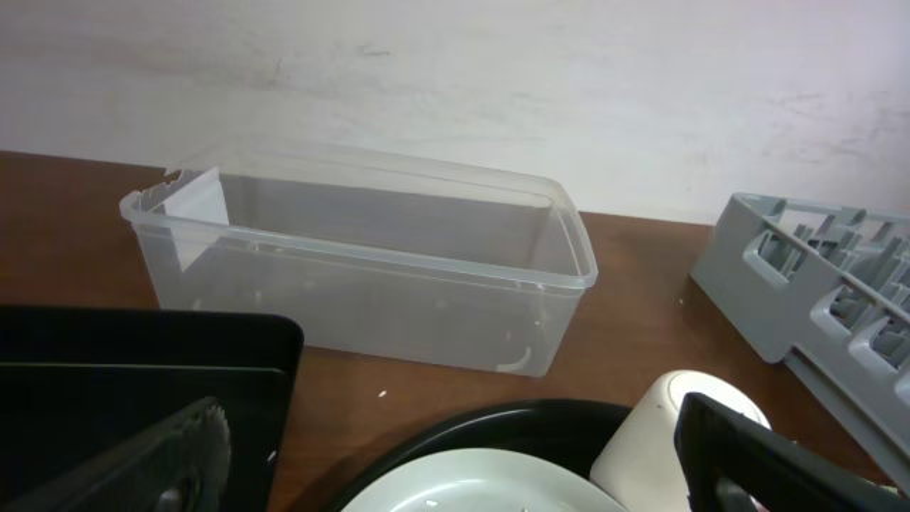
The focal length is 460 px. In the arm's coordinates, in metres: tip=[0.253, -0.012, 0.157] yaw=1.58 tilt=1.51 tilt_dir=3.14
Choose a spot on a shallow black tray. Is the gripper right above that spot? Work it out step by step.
Shallow black tray: pixel (560, 431)
Going straight down, the gripper lands: below the picture
Offset right in the picture ≈ 0.095 m
Offset up in the picture ≈ 0.138 m
Picture right, in the arm's axes = (cos(yaw), sin(yaw)) = (cos(1.58), sin(1.58)) = (-0.009, 1.000)
Picture up, in the arm's axes = (-sin(yaw), cos(yaw)) = (-1.000, -0.009)
Move = offset right * picture right + offset up * picture up = 0.095 * (-0.009, 1.000) + 0.138 * (-1.000, -0.009) = (-0.139, 0.094) m
Target = tip + move = (0.253, -0.012) + (-0.139, 0.094) = (0.114, 0.082) m
Length of the move = sqrt((-0.139)^2 + 0.094^2) = 0.168 m
Lined up (within 0.02 m)? 0.168 >= 0.02, so no
